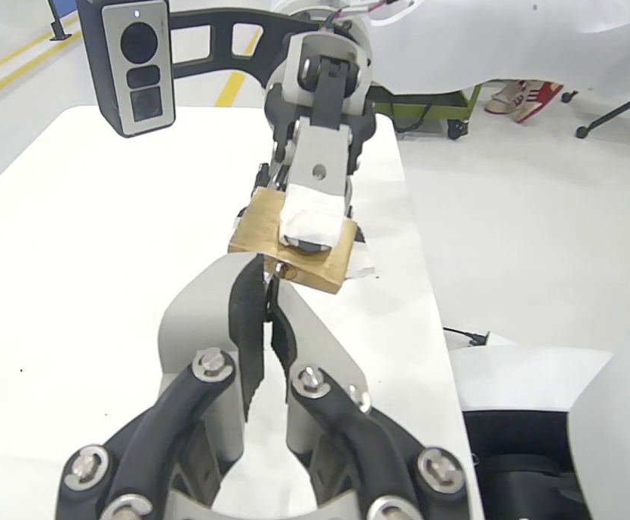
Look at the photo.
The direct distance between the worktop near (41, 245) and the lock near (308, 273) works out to 41 centimetres.
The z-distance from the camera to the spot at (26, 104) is 197 centimetres.
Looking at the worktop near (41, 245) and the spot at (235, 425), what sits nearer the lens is the spot at (235, 425).
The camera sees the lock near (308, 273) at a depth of 13 centimetres.
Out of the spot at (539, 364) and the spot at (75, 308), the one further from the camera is the spot at (539, 364).
